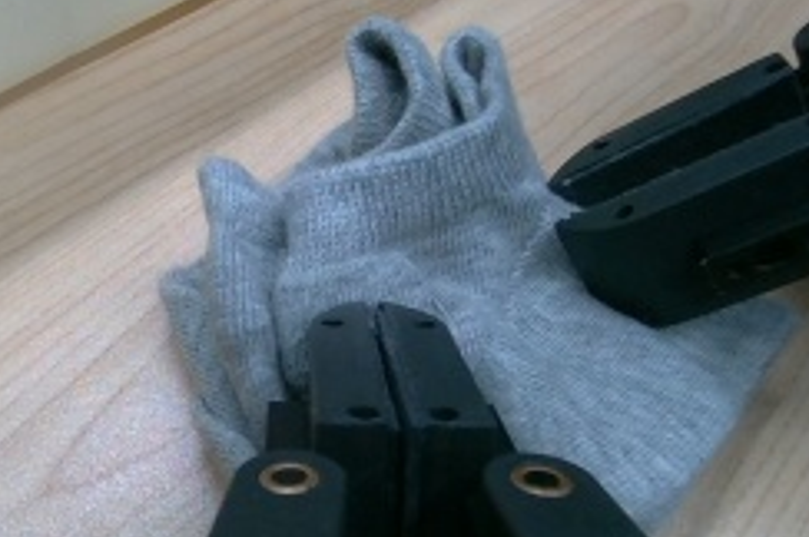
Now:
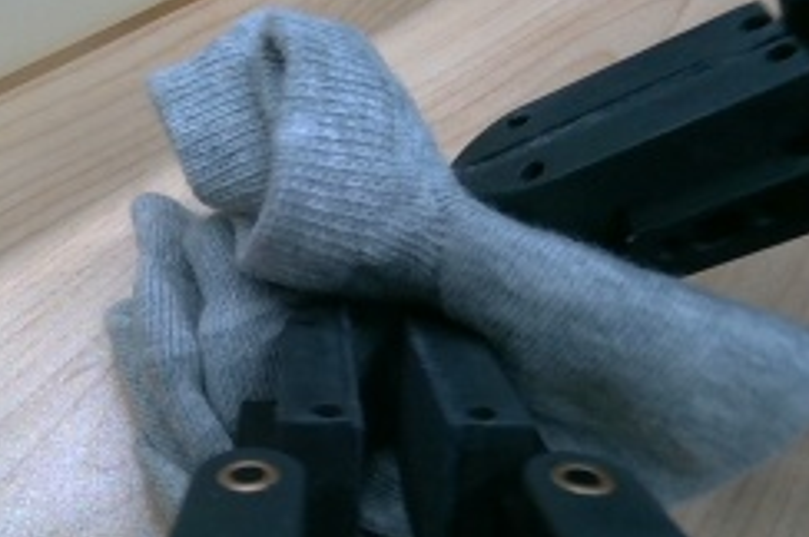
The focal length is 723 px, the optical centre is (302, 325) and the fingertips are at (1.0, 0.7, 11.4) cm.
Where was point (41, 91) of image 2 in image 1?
[142, 52]
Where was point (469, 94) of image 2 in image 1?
[544, 46]
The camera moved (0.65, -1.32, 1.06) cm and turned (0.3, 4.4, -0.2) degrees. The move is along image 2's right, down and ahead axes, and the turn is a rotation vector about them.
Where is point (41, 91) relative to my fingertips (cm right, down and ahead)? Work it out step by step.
Same point in image 1: (142, 52)
Lens distortion: small
Without the rotation = (142, 52) rotated by (-0.3, -4.4, 0.2) degrees = (84, 50)
Parallax in x = 84 - 41 = 43 px
Pixels from centre = 84 - 302 = -218 px
Depth = (focal length * move right - pixels from centre * move ahead) / parallax = (723 * 0.65 - (-218) * 1.06) / 43 = (469.95 - (-231.08)) / 43 = 701.03 / 43 = 16.3 cm
Right of the camera = (x - centre x) * depth / focal length = (41 - 302) * 16.3 / 723 = -5.9 cm
Down from the camera = (y - centre y) * depth / focal length = (91 - 325) * 16.3 / 723 = -5.3 cm
Offset = (right, down, depth) - fingertips = (-5.9, -5.3, 16.3) - (1.0, 0.7, 11.4) = (-6.9, -6.0, 4.9) cm
If I closed now, would that point be between the fingertips? no
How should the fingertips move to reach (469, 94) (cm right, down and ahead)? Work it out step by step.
Same point in image 1: (544, 46)
Lens distortion: small
Without the rotation = (544, 46) rotated by (-0.3, -4.4, 0.2) degrees = (484, 57)
Parallax in y = 57 - 94 = -37 px
Pixels from centre = 57 - 325 = -268 px
Depth = (focal length * move down - pixels from centre * move ahead) / parallax = (723 * (-1.32) - (-268) * 1.06) / (-37) = (-954.36 - (-284.08)) / (-37) = -670.28 / (-37) = 18.1 cm
Right of the camera = (x - centre x) * depth / focal length = (469 - 302) * 18.1 / 723 = 4.2 cm
Down from the camera = (y - centre y) * depth / focal length = (94 - 325) * 18.1 / 723 = -5.8 cm
Offset = (right, down, depth) - fingertips = (4.2, -5.8, 18.1) - (1.0, 0.7, 11.4) = (3.2, -6.5, 6.7) cm
If I closed now, would that point be between the fingertips? no
